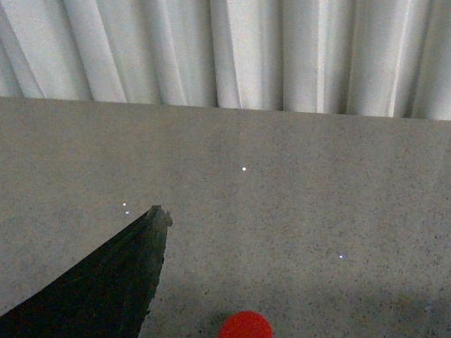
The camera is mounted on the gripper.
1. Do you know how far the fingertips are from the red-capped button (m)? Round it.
The red-capped button is located 0.18 m from the end effector's fingertips.
